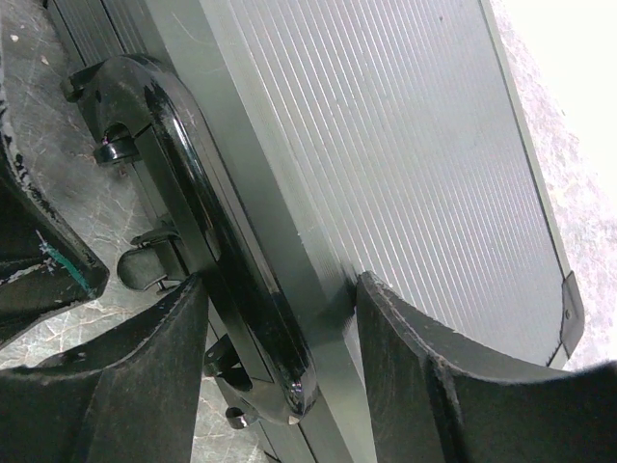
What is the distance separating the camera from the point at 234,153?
0.128 metres

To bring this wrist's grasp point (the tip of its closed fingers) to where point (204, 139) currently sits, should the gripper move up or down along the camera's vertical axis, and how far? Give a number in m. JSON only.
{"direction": "up", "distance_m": 0.044}

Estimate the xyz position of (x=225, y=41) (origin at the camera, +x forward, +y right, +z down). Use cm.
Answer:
(12.5, -2.5, -5.7)

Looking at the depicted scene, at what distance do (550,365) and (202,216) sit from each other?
22.4 cm

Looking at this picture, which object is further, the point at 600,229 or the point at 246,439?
the point at 600,229

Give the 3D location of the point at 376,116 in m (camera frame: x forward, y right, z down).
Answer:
(0.167, 0.027, -0.046)

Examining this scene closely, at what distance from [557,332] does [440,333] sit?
0.205 meters

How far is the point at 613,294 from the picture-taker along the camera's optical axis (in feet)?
2.025

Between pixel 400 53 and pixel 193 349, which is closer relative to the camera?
pixel 193 349

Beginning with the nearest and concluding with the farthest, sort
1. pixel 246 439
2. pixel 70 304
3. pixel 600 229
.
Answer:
pixel 70 304, pixel 246 439, pixel 600 229

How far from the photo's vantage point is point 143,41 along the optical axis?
0.422 ft

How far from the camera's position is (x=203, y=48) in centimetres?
12.3

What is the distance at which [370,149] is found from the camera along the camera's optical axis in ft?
0.537

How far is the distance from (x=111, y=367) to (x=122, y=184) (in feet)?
0.492

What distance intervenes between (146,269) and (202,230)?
0.198ft

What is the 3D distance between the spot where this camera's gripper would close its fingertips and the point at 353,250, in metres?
0.028

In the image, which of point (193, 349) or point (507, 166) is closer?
point (193, 349)

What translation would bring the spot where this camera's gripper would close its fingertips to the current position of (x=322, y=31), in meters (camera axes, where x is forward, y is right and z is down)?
(0.003, 0.014, -0.090)

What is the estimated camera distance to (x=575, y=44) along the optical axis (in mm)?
505

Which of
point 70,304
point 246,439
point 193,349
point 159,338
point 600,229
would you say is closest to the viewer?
point 159,338

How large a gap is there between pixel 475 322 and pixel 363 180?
94mm

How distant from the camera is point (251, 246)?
12.7cm

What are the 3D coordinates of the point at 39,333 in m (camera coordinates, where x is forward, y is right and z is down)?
(0.169, -0.114, 0.043)

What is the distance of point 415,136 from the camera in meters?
0.183

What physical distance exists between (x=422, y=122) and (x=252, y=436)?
0.609ft

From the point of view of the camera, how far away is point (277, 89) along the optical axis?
5.38 inches

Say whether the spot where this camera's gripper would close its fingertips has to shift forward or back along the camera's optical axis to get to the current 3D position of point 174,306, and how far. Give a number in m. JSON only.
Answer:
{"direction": "back", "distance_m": 0.043}
